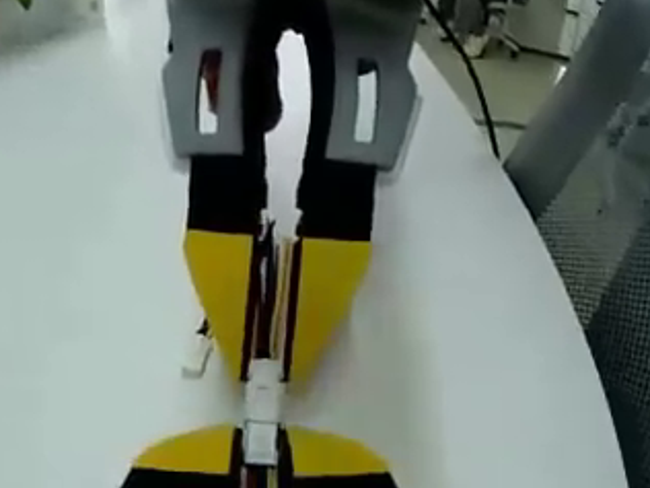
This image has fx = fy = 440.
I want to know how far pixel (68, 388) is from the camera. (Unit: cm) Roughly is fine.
Approx. 15 cm.
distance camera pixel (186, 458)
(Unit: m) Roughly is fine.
Approx. 0.08 m.
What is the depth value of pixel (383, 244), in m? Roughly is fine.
Approx. 0.23 m.
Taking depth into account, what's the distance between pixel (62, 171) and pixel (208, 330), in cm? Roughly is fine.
Approx. 18 cm.
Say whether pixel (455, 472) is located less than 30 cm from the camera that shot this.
Yes.
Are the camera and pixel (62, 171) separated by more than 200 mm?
Yes.
